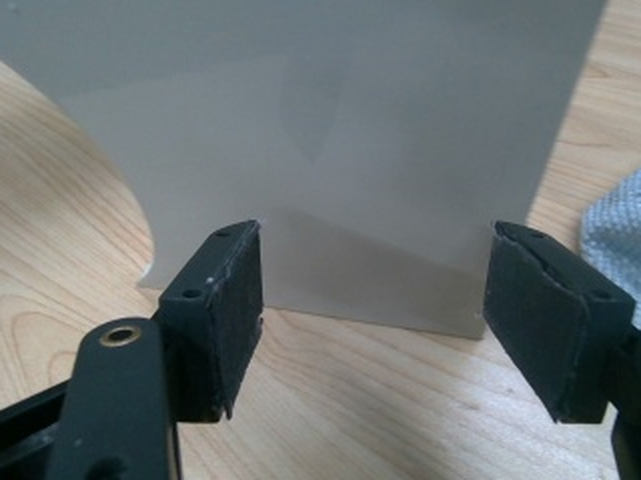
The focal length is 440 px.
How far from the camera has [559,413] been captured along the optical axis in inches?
2.94

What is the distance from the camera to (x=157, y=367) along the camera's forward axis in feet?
0.20

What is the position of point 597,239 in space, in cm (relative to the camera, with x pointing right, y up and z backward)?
(10.4, 0.0, -15.8)

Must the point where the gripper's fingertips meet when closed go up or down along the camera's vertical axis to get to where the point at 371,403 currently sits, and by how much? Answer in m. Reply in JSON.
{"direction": "down", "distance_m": 0.047}

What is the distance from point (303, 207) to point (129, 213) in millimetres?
112

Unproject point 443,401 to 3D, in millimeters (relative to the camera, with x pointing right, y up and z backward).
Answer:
(40, -52, -139)

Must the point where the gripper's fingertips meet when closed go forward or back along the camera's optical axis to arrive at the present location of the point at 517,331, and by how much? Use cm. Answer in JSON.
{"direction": "back", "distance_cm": 2.4}

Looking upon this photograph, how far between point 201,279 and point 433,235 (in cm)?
7.1

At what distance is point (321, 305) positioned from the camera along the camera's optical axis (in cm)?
16.3

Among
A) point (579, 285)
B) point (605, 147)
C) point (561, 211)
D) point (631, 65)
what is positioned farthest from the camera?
point (631, 65)

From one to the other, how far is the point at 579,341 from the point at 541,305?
0.037 ft

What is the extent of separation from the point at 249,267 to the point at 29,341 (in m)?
0.13

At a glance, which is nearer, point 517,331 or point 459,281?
point 517,331

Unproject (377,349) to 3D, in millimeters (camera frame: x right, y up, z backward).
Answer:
(20, -39, -153)

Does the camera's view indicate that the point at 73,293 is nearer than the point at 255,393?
No

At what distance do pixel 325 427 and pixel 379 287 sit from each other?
0.05 meters

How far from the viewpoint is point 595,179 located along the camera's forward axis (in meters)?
0.19

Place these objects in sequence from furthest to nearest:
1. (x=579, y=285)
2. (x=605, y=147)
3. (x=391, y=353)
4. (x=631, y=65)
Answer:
(x=631, y=65)
(x=605, y=147)
(x=391, y=353)
(x=579, y=285)

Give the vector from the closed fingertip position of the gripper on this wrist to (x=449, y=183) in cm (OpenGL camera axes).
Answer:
(2.1, 2.2, -0.5)

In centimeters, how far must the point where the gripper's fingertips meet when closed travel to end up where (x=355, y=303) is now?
4.9

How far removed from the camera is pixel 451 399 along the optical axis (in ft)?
0.46

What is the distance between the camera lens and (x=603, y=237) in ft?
0.51

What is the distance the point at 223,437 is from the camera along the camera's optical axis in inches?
5.54

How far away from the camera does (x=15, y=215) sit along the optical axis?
0.725 feet

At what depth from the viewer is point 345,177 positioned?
13.0cm

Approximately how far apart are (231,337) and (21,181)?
217mm

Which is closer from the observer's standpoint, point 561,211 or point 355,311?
point 355,311
